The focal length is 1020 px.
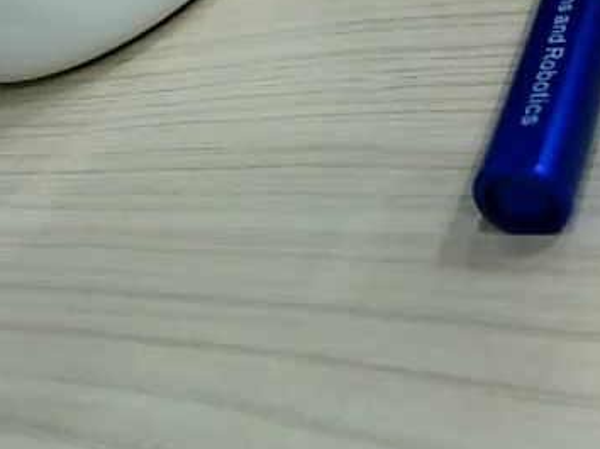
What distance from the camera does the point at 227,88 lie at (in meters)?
0.16

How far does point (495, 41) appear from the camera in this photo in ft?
0.46

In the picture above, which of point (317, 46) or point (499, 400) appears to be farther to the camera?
point (317, 46)

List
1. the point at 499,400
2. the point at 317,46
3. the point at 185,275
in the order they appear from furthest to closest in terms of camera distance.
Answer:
the point at 317,46 > the point at 185,275 > the point at 499,400

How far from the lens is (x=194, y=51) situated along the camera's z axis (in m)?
0.17

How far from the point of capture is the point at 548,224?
0.11 m

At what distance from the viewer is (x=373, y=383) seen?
10.4 centimetres

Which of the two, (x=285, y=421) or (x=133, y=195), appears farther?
(x=133, y=195)

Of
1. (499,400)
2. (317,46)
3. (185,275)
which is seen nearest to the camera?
(499,400)

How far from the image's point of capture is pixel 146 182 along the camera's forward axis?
148mm

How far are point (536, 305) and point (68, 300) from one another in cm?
6.4

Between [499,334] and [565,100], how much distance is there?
2.8cm

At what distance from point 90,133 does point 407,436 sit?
0.295 feet

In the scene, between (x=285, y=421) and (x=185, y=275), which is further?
(x=185, y=275)

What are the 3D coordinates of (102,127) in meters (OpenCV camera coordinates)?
(-0.033, -0.016, 0.165)

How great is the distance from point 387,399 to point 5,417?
0.168ft

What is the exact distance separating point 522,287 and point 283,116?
0.05 metres

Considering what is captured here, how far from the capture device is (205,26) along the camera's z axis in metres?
0.18

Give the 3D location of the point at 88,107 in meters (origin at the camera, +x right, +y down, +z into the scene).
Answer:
(-0.037, -0.020, 0.173)

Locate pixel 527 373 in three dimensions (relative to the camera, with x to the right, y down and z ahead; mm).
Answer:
(22, 15, 97)

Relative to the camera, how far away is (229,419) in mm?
108

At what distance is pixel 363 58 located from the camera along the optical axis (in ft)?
0.49
